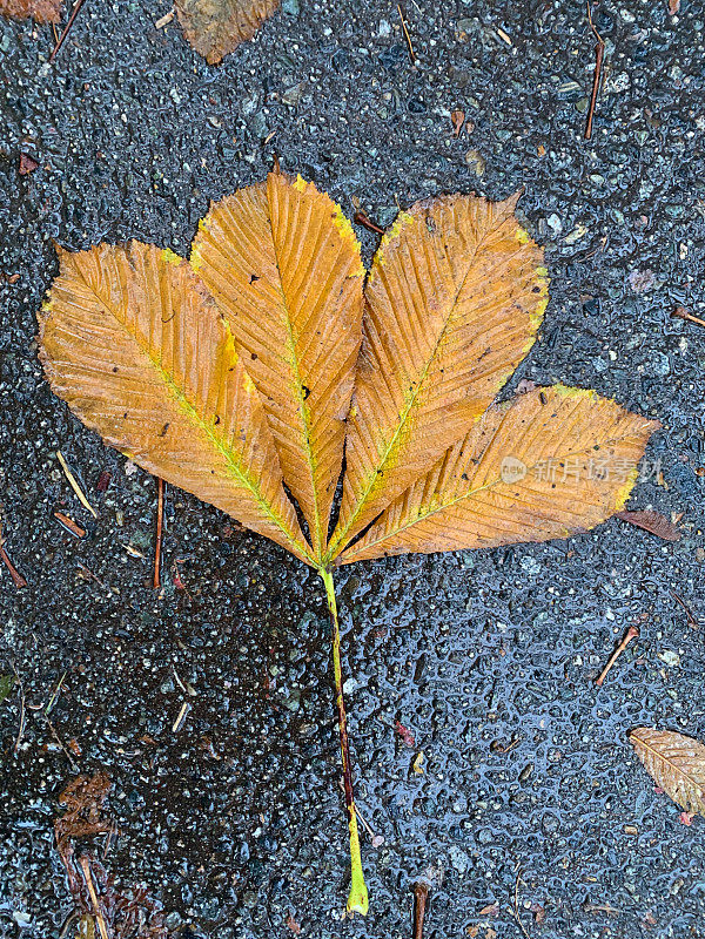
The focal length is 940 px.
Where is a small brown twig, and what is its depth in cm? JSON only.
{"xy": [159, 532], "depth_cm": 33.4}
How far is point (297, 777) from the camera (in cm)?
33.1
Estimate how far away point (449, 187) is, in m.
0.33
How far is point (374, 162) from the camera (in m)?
0.33
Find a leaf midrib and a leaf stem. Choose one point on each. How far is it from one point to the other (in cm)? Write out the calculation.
Leaf midrib: at (299, 386), depth ≈ 29.5 cm
Leaf stem: at (356, 860), depth ≈ 32.1 cm
Difference in the image plane ≈ 16.0 cm
Depth difference = 32.1 − 29.5 = 2.6 cm
Straight-line distance = √(difference in the image plane² + depth difference²) = √(16.0² + 2.6²) = 16.2 cm
